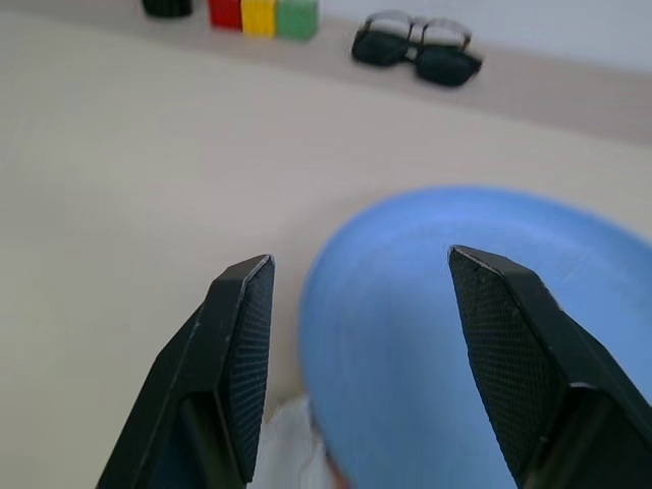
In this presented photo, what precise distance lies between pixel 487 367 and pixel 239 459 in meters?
0.050

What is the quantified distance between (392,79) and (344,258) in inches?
11.96

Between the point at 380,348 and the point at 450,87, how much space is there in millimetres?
348

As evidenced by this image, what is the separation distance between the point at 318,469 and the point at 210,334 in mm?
101

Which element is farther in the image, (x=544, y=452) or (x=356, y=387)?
(x=356, y=387)

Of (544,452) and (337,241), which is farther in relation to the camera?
(337,241)

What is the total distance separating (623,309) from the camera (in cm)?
20.3

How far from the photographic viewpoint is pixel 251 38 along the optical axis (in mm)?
504

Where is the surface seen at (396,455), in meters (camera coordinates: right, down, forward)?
(0.027, 0.077, 0.143)

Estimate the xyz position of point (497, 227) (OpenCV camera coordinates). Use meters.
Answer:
(0.104, -0.008, 0.238)

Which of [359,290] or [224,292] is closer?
[224,292]

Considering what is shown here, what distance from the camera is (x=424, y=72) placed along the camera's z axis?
0.435 m

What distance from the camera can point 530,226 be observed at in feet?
0.783

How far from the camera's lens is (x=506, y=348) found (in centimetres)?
7.3

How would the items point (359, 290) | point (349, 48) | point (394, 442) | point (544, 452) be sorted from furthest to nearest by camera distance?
point (349, 48) → point (359, 290) → point (394, 442) → point (544, 452)

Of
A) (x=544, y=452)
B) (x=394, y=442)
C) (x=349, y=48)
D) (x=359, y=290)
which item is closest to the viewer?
(x=544, y=452)

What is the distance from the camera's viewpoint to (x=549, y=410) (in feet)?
0.202

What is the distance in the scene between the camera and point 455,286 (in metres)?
0.103

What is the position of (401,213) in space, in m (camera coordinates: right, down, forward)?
(0.046, -0.016, 0.229)

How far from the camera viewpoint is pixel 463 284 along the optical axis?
0.315 feet

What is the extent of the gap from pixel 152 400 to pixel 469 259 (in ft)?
0.230

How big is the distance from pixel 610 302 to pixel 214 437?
8.67 inches

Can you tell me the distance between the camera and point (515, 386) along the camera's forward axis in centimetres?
6.9
